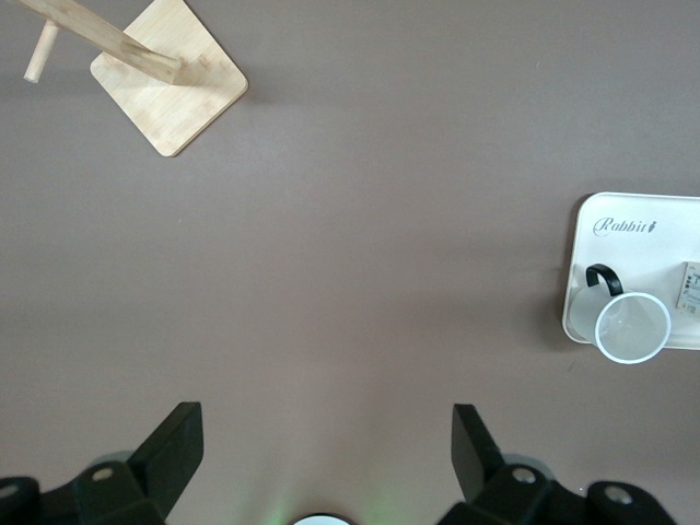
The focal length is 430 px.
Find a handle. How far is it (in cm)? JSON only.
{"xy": [594, 270], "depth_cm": 57.0}
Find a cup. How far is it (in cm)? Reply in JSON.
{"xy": [626, 323], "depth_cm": 62.2}
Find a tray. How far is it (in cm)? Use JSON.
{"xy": [645, 235], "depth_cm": 60.3}
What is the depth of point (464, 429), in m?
0.13
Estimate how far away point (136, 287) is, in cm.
64.0
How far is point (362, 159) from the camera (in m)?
0.60
